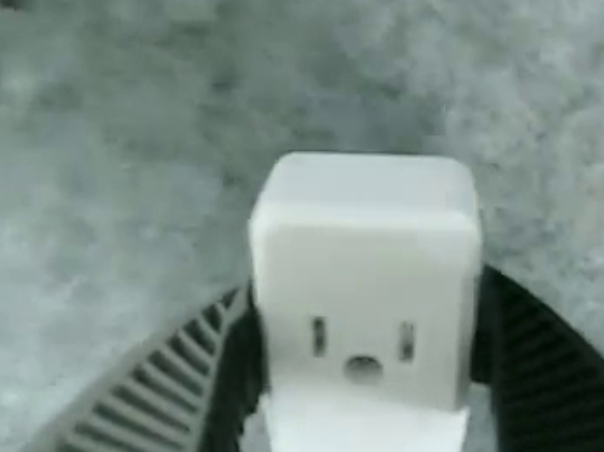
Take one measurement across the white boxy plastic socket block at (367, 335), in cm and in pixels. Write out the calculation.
Actual span ≈ 3.0 cm
Opposite edges: (265, 335), (472, 335)
Span in pixels = 472 - 265 = 207 px
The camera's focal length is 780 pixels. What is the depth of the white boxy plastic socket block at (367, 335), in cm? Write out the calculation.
Distance = focal length · actual span / span in pixels = 780 · 3.0 / 207 = 11.3 cm
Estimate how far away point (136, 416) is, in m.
0.092
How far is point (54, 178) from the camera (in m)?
0.148
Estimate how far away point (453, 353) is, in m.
0.110
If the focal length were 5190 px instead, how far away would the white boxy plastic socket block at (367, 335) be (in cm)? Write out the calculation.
Distance = focal length · actual span / span in pixels = 5190 · 3.0 / 207 = 75.2 cm
